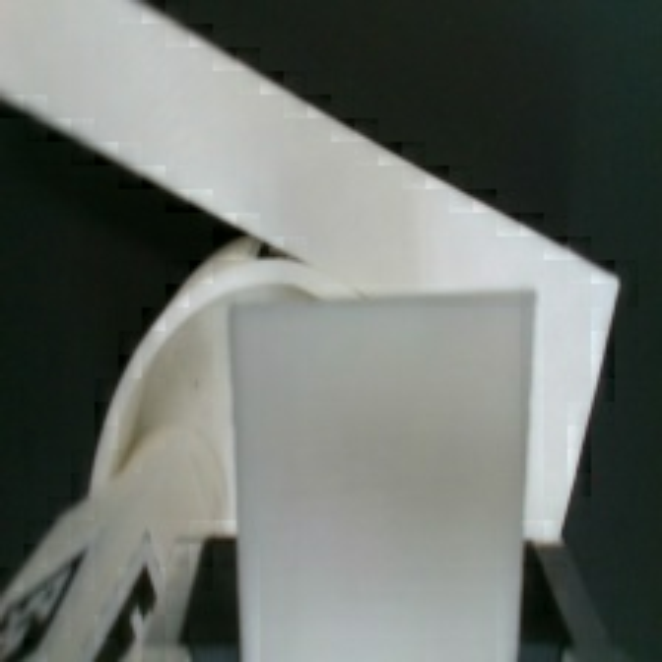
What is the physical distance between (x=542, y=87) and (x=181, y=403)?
0.394 feet

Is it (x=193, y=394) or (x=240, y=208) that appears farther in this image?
(x=193, y=394)

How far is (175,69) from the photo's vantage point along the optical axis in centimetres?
10.7

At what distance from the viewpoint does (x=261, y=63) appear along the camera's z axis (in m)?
0.136

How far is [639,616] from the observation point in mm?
164

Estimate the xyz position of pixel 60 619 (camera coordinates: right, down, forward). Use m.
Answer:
(-0.050, 0.030, 0.086)

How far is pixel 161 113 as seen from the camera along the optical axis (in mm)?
108

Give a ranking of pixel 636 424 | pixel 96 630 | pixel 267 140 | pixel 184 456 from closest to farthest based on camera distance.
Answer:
pixel 96 630 < pixel 267 140 < pixel 184 456 < pixel 636 424

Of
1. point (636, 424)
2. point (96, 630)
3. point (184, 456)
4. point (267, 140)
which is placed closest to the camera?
point (96, 630)

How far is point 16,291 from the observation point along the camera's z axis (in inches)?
5.70

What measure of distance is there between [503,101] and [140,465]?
0.386 feet

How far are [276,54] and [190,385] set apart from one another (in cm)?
6.1

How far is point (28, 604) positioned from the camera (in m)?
0.091

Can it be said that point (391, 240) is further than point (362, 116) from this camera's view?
No

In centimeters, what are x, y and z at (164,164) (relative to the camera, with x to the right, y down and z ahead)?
(-4.0, -2.1, 11.0)

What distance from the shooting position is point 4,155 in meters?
0.139

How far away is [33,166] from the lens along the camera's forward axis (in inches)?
5.49

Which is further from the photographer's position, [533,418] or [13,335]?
[13,335]

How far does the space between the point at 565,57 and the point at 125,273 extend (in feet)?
0.450

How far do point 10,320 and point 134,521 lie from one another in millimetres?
74

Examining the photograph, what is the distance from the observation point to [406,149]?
5.53 inches

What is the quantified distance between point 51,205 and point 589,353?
154mm

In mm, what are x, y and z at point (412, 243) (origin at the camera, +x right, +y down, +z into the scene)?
(19, -11, 115)
